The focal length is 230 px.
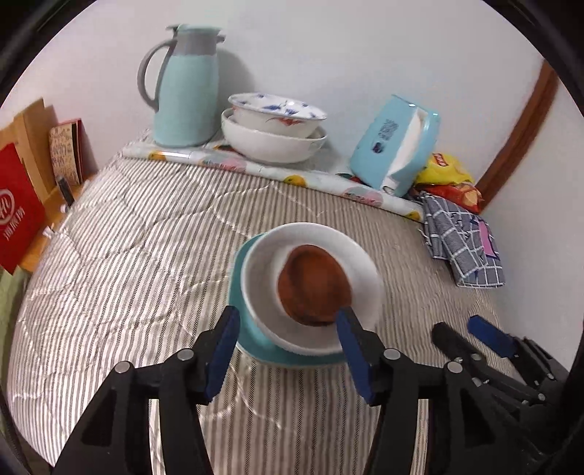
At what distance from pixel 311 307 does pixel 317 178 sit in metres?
0.24

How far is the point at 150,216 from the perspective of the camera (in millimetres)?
257

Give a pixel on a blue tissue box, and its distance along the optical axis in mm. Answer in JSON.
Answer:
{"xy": [394, 143], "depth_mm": 336}

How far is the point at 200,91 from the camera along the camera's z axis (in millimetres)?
286

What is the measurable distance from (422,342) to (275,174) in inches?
13.11

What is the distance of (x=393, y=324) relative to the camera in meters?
0.26

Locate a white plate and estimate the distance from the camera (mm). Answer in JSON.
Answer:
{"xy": [361, 270], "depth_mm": 203}

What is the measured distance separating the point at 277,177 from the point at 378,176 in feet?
0.64

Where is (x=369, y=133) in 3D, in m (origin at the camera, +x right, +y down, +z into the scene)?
(0.157, -0.233, 0.371)

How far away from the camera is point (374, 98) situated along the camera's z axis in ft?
1.26

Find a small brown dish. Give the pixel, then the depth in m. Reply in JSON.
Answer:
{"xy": [314, 285], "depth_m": 0.201}

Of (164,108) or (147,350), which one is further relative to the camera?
(164,108)

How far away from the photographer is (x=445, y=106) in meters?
0.36

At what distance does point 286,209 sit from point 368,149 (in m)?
0.21

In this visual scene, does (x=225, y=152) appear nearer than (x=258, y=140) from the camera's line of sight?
No

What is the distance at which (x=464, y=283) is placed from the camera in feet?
1.11

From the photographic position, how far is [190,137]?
0.34 metres

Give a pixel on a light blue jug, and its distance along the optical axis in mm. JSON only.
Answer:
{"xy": [184, 88], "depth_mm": 266}

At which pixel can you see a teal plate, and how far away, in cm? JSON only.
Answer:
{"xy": [252, 336], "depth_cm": 17.7}

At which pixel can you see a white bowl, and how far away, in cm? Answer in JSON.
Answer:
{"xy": [270, 146], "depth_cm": 30.4}

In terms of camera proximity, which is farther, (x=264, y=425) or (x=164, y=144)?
(x=164, y=144)

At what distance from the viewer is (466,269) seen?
0.967 feet

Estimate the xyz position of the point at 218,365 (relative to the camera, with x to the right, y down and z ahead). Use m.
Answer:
(-0.028, 0.045, 0.080)
